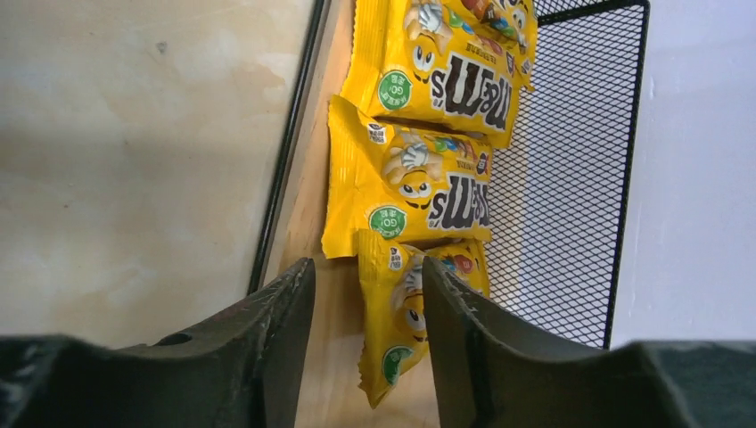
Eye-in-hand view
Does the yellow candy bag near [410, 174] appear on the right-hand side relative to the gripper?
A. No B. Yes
B

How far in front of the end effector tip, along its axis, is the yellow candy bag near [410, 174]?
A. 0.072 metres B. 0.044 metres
B

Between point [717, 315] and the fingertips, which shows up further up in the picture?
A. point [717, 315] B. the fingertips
B

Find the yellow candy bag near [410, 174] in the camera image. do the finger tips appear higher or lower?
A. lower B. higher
A

